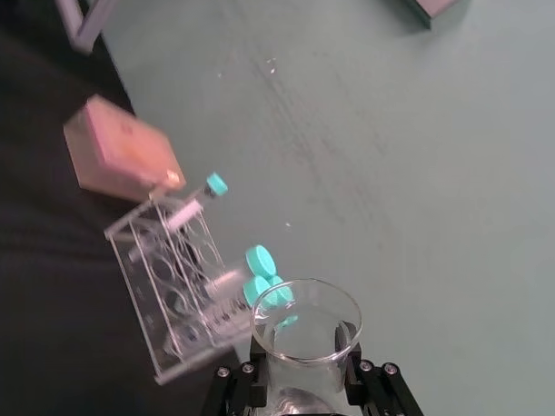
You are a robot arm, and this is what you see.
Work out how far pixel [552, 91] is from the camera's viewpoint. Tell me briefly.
Looking through the camera, pixel [552, 91] is about 58.9 cm away.
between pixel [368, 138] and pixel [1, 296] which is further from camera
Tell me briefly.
Of pixel [368, 138] and pixel [1, 296], the one sitting further away is pixel [368, 138].
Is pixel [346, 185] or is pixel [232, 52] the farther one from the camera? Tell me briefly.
Comparing pixel [232, 52] and pixel [346, 185], the more distant object is pixel [232, 52].
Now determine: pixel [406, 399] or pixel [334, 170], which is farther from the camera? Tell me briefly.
Looking at pixel [406, 399] and pixel [334, 170], the one further back is pixel [334, 170].
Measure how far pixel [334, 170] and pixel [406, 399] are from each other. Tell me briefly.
Pixel [334, 170] and pixel [406, 399] sit about 61.9 cm from each other.
